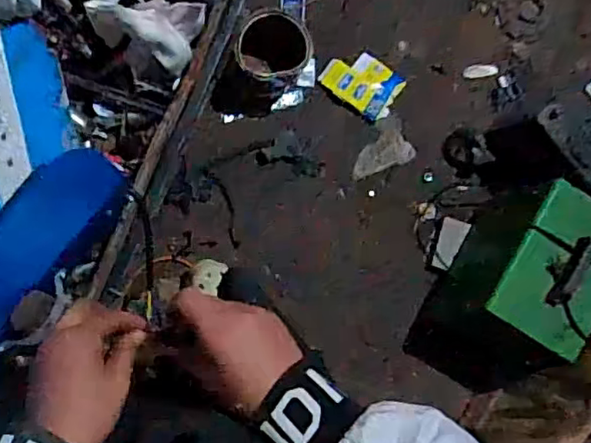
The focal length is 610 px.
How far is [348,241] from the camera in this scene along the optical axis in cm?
149.9

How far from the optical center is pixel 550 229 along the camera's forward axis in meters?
1.239

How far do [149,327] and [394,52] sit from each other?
1254 mm

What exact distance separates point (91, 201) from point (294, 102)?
104.0 cm

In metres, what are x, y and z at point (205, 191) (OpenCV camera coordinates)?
(-0.207, -0.066, 1.386)

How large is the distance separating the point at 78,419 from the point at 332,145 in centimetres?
115.0

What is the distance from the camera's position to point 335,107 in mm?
1462

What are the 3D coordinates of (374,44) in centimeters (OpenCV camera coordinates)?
(18.6, -43.3, 157.9)

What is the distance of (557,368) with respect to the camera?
4.240 feet

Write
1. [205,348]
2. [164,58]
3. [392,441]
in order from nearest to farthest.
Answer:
[392,441] < [205,348] < [164,58]

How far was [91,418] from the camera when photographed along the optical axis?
1.324 feet

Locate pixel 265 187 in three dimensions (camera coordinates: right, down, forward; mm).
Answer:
(-74, -78, 1447)

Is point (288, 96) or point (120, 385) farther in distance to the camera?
point (288, 96)

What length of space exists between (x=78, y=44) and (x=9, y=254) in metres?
0.353

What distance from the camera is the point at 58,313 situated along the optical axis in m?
0.440

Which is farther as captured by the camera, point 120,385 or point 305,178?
point 305,178

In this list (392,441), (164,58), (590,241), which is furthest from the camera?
(590,241)

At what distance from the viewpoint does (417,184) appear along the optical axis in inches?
59.17

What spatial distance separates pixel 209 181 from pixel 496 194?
0.642 m

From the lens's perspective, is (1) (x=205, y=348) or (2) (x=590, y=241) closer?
(1) (x=205, y=348)

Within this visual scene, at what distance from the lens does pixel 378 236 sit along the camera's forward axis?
150.0 centimetres

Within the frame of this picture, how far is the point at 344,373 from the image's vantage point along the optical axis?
1467 millimetres

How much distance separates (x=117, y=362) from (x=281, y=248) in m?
1.011
